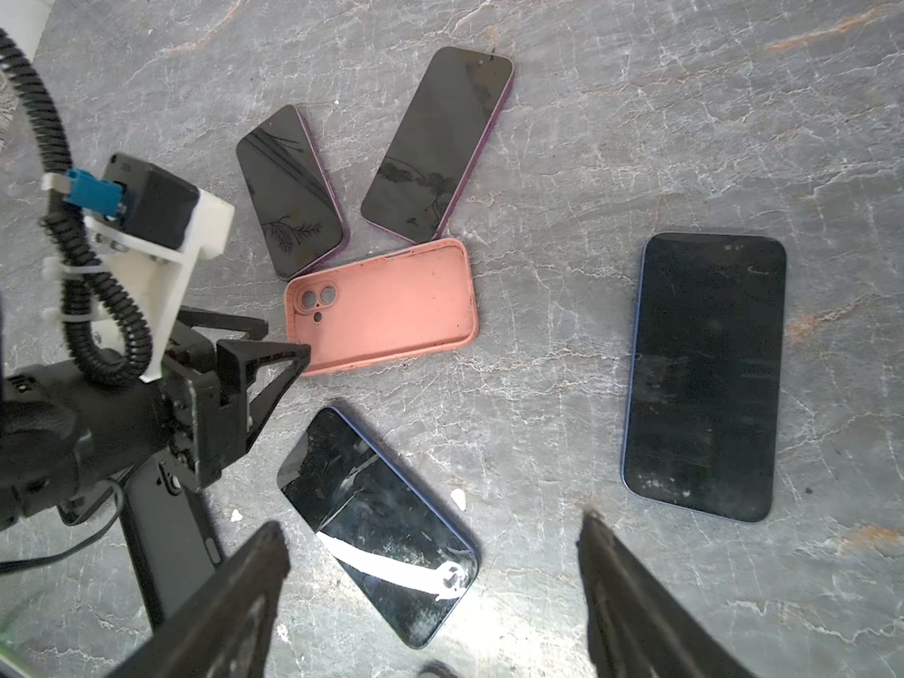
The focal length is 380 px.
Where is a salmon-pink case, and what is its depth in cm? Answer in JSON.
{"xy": [390, 307], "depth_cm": 28.9}
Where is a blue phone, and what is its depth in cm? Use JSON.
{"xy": [405, 554], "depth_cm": 25.2}
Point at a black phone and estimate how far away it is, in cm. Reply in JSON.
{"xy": [699, 450], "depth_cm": 20.8}
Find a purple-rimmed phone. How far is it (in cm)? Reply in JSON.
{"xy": [292, 194], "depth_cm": 32.8}
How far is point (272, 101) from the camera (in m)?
0.368
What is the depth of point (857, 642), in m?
0.182
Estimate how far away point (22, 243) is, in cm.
45.4
